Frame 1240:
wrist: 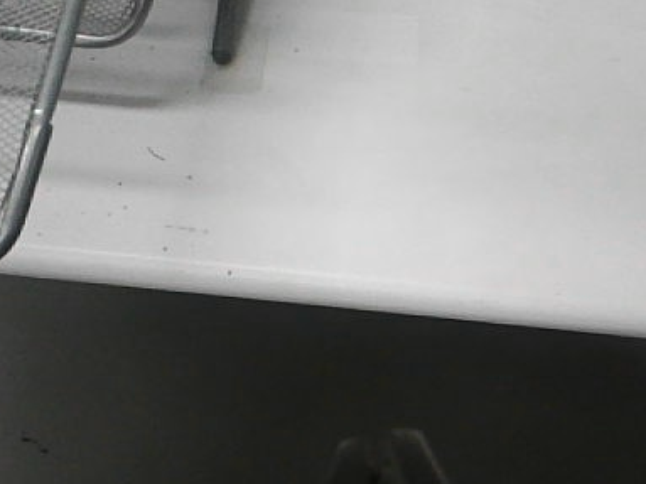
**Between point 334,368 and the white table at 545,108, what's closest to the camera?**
The white table at 545,108

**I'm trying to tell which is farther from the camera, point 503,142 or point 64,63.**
Point 503,142

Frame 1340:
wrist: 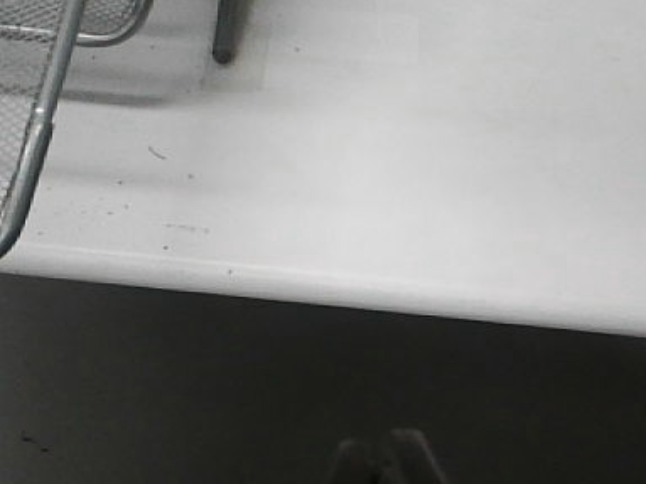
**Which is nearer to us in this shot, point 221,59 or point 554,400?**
Point 221,59

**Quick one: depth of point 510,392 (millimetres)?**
1083 millimetres

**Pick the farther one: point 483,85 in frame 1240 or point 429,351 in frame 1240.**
Point 429,351 in frame 1240

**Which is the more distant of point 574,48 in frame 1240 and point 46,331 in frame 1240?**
Point 46,331 in frame 1240

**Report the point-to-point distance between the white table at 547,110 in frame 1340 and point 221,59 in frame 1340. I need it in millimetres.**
163 millimetres

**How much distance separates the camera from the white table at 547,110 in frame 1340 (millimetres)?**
402 millimetres

